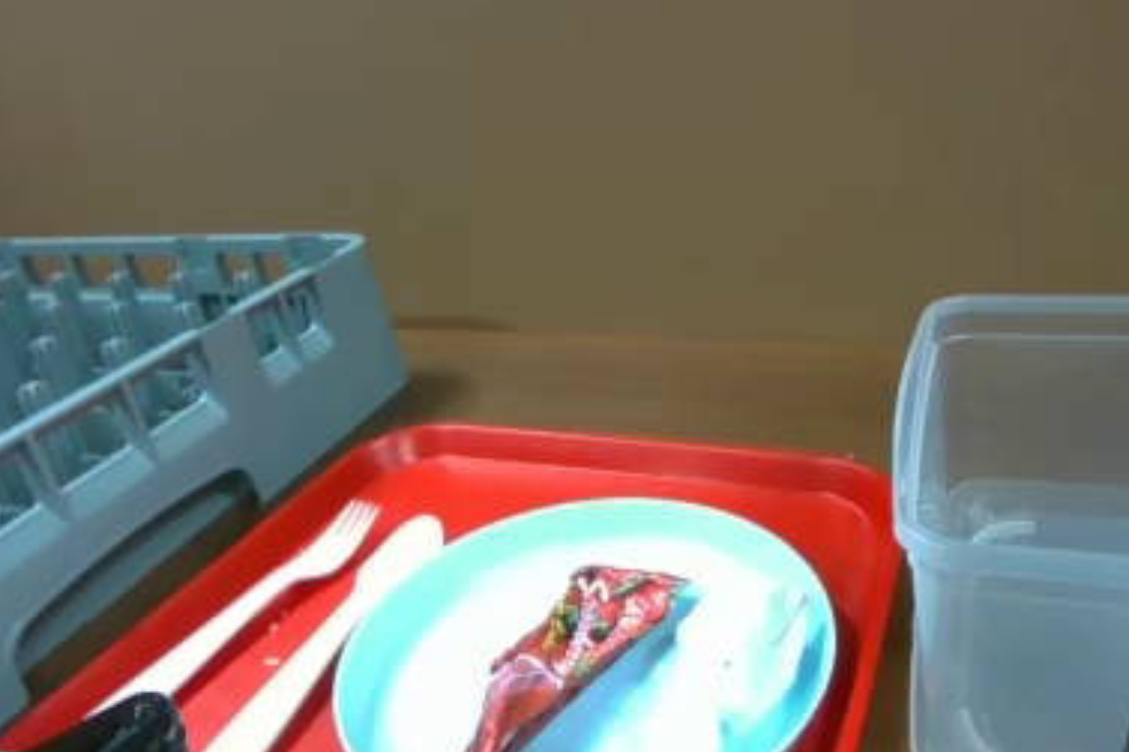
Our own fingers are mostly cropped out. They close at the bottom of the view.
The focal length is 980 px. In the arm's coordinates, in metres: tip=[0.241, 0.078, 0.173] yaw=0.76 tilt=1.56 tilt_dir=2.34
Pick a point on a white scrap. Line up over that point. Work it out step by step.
White scrap: at (753, 654)
Where the gripper would land: below the image
Error right in the image ≈ 0.017 m
Error up in the image ≈ 0.217 m
Image right, in the arm's axes = (cos(yaw), sin(yaw)) = (cos(0.76), sin(0.76)) = (0.725, 0.689)
Image up, in the arm's axes = (-sin(yaw), cos(yaw)) = (-0.689, 0.725)
Move = error right · image right + error up · image up = 0.017 · (0.725, 0.689) + 0.217 · (-0.689, 0.725) = (-0.137, 0.169) m
Goal = tip + move = (0.241, 0.078) + (-0.137, 0.169) = (0.104, 0.247) m
Distance to move = √((-0.137)² + 0.169²) = 0.218 m
Lined up to begin with (within 0.02 m)? 0.218 ≥ 0.02, so no
